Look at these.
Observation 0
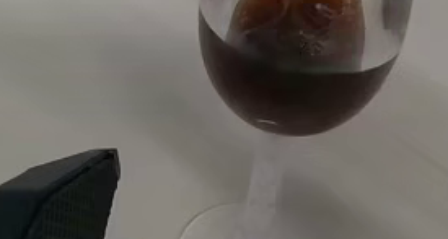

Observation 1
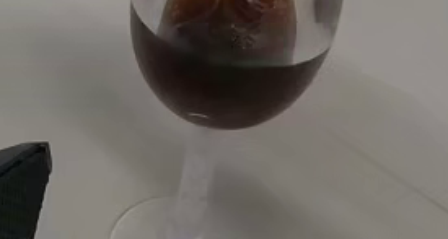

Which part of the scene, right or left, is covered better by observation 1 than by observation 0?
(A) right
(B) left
(A) right
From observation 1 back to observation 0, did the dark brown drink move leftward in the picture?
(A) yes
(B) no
(B) no
